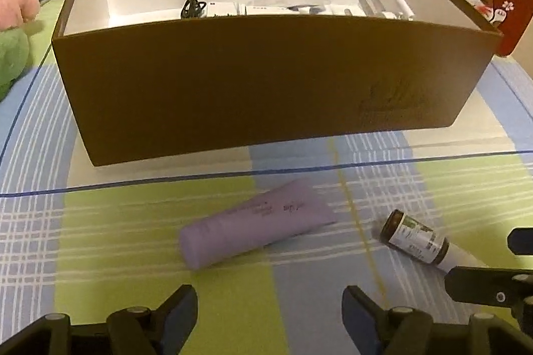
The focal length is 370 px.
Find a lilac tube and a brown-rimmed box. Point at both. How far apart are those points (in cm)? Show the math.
Lilac tube: pixel (290, 210), depth ≈ 25.1 cm
Brown-rimmed box: pixel (150, 90), depth ≈ 22.2 cm
Difference in the image plane ≈ 11.7 cm
Depth difference = 25.1 - 22.2 = 2.9 cm
Straight-line distance = √(difference in the image plane² + depth difference²) = √(11.7² + 2.9²) = 12.1 cm
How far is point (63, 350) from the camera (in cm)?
7.1
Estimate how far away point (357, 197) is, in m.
0.282
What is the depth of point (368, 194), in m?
0.285
